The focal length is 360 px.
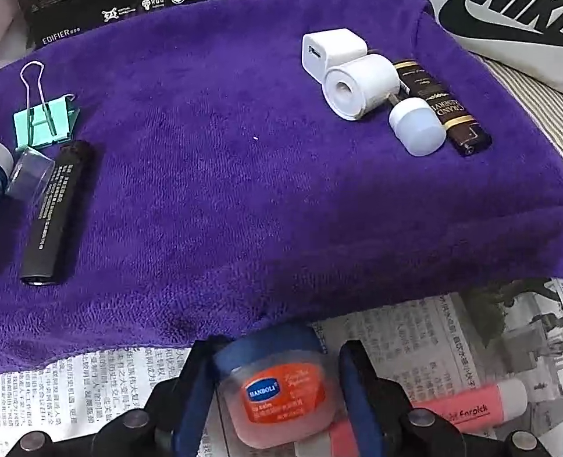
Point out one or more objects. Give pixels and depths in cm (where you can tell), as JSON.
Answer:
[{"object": "white cap", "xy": [417, 127], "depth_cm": 15.5}, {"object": "black tube", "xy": [57, 214], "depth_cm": 13.8}, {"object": "pink tube", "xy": [458, 417]}, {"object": "blue lid", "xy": [270, 347], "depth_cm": 10.2}, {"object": "brown tube", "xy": [444, 109], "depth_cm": 17.5}, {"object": "white charger", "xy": [333, 51], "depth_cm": 18.0}]

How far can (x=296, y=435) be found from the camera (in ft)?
0.320

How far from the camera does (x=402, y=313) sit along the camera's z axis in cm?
13.0

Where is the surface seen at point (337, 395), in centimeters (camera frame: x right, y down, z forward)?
(1.8, 5.2, 10.3)

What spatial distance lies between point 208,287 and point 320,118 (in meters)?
0.120

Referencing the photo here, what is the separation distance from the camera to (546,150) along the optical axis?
134 mm

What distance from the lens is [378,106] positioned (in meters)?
0.187

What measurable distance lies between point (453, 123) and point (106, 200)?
18.0cm

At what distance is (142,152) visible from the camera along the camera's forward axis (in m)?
0.170

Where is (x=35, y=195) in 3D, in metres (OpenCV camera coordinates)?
(-0.119, -0.019, 0.144)

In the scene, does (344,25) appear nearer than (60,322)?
No

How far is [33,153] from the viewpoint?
0.470ft

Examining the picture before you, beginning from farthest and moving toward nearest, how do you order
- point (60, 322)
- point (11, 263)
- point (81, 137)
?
point (81, 137) → point (11, 263) → point (60, 322)

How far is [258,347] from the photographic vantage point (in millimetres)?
103

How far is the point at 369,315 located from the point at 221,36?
0.200 metres

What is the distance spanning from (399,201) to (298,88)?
0.091m

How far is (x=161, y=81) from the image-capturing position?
20.4 centimetres

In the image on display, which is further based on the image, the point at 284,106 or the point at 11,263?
the point at 284,106
